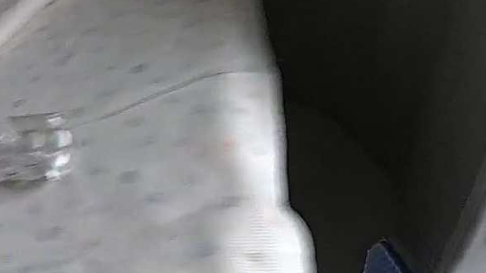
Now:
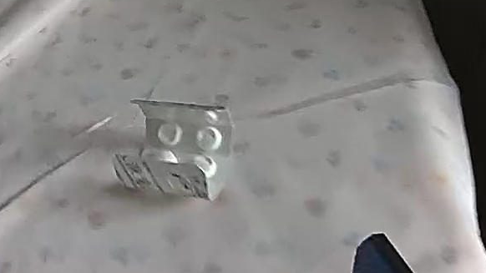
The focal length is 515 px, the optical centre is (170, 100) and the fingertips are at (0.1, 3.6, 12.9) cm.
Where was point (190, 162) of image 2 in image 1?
[47, 158]
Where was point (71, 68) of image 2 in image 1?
out of view
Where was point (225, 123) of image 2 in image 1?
[72, 126]
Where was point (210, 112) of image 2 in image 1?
[57, 119]
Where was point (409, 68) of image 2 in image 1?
[221, 65]
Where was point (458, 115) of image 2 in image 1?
[268, 96]
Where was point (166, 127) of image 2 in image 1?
[33, 135]
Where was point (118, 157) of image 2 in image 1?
out of view
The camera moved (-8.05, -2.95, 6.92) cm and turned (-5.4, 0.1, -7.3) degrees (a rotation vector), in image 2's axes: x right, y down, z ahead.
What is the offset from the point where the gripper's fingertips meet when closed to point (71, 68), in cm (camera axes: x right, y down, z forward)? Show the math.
In image 1: out of view, so can't triangulate
Estimated depth ≈ 28.5 cm
Right of the camera = (x − centre x) × depth / focal length = (71 − 170) × 28.5 / 515 = -5.5 cm
Down from the camera = (y − centre y) × depth / focal length = (68 − 100) × 28.5 / 515 = -1.8 cm
From the fingertips = (right, down, depth) − fingertips = (-5.5, -1.8, 28.5) − (0.1, 3.6, 12.9) = (-5.6, -5.4, 15.6) cm
Between the fingers? no
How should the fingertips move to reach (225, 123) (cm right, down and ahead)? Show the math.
In image 1: (72, 126)
Lens distortion: small
With the camera's turn undone = (72, 126) rotated by (5.4, -0.1, 7.3) degrees = (72, 65)
Parallax in x = 72 − 225 = -153 px
Pixels from centre = 72 − 170 = -98 px
Depth = (focal length × move right − pixels from centre × move ahead) / parallax = (515 × (-8.05) − (-98) × 6.92) / (-153) = (-4145.75 − (-678.16)) / (-153) = -3467.59 / (-153) = 22.7 cm
Right of the camera = (x − centre x) × depth / focal length = (225 − 170) × 22.7 / 515 = 2.4 cm
Down from the camera = (y − centre y) × depth / focal length = (123 − 100) × 22.7 / 515 = 1.0 cm
From the fingertips = (right, down, depth) − fingertips = (2.4, 1.0, 22.7) − (0.1, 3.6, 12.9) = (2.3, -2.6, 9.8) cm
Between the fingers? no
